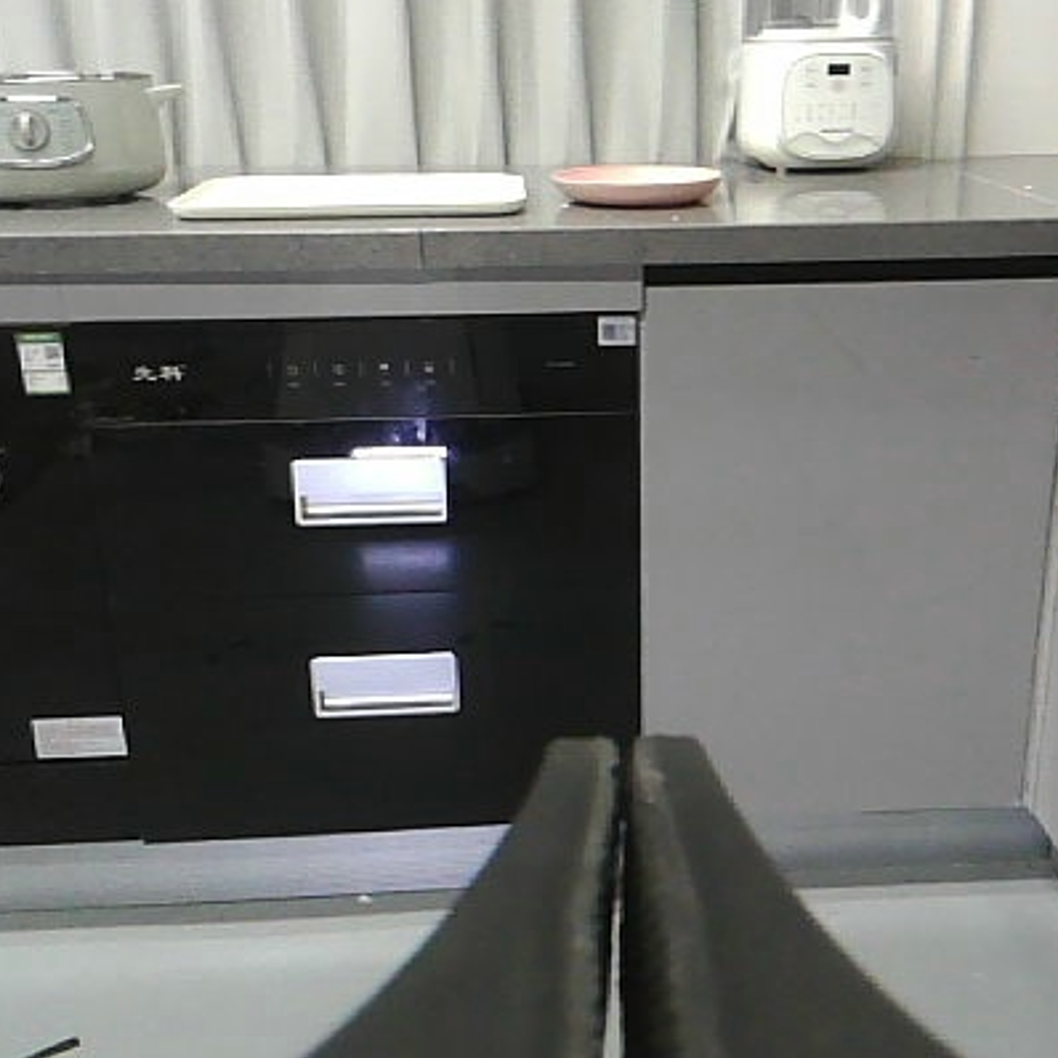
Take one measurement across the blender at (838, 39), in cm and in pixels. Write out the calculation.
Actual span ≈ 18.9 cm
Edges: (745, 39), (891, 39)
Span in the image = 891 - 745 = 146 px
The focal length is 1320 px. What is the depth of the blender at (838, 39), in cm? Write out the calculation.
Depth = focal length * actual span / span in the image = 1320 * 18.9 / 146 = 170.9 cm
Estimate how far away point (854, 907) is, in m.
1.61
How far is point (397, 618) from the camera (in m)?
1.49
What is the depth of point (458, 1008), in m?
0.07
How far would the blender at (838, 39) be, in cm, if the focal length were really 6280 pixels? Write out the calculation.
Depth = focal length * actual span / span in the image = 6280 * 18.9 / 146 = 813.0 cm
